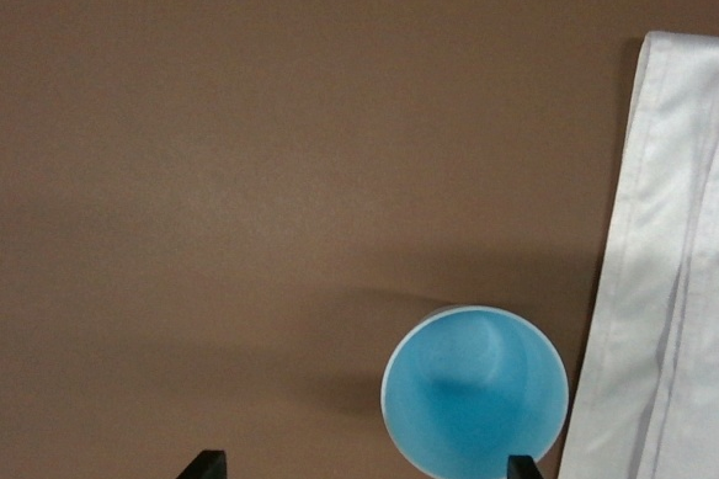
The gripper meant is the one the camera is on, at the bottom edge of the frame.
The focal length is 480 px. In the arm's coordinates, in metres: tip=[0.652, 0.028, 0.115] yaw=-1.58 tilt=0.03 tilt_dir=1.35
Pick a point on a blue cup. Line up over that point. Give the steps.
Blue cup: pixel (474, 394)
Spot straight below the gripper: (387, 385)
Error right in the picture ~ 0.051 m
Error up in the picture ~ -0.006 m
Picture right, in the arm's axes = (cos(yaw), sin(yaw)) = (cos(-1.58), sin(-1.58)) = (-0.009, -1.000)
Picture up, in the arm's axes = (-sin(yaw), cos(yaw)) = (1.000, -0.009)
Move = error right * picture right + error up * picture up = 0.051 * (-0.009, -1.000) + (-0.006) * (1.000, -0.009) = (-0.006, -0.051) m
Goal = tip + move = (0.652, 0.028) + (-0.006, -0.051) = (0.646, -0.023) m
Length of the move = sqrt((-0.006)**2 + (-0.051)**2) = 0.051 m
Lined up before the move (within 0.02 m)? 0.051 >= 0.02, so no
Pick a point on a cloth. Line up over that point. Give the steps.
Cloth: pixel (677, 450)
Spot straight below the gripper: (387, 385)
Error right in the picture ~ 0.170 m
Error up in the picture ~ -0.040 m
Picture right, in the arm's axes = (cos(yaw), sin(yaw)) = (cos(-1.58), sin(-1.58)) = (-0.009, -1.000)
Picture up, in the arm's axes = (-sin(yaw), cos(yaw)) = (1.000, -0.009)
Move = error right * picture right + error up * picture up = 0.170 * (-0.009, -1.000) + (-0.040) * (1.000, -0.009) = (-0.042, -0.170) m
Goal = tip + move = (0.652, 0.028) + (-0.042, -0.170) = (0.610, -0.142) m
Length of the move = sqrt((-0.042)**2 + (-0.170)**2) = 0.175 m
Lined up before the move (within 0.02 m)? 0.175 >= 0.02, so no
